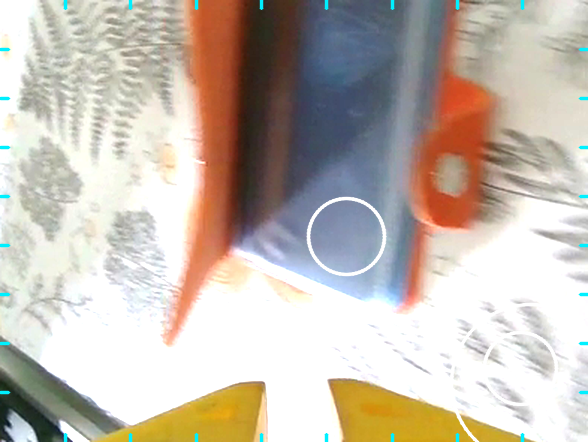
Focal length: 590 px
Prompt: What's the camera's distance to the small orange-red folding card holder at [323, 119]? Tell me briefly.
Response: The depth is 172 millimeters.

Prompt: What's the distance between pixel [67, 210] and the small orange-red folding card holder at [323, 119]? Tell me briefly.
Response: About 189 millimeters.

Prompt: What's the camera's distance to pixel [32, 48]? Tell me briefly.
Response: 303 millimeters or so.

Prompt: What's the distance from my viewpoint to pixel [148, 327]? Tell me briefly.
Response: I'd estimate 276 millimeters.

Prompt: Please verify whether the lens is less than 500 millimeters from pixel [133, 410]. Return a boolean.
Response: true

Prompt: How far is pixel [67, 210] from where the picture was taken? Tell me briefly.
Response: Its depth is about 308 millimeters.

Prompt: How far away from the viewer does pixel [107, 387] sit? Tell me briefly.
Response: Approximately 315 millimeters.

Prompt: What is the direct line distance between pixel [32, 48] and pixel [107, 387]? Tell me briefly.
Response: I get 184 millimeters.

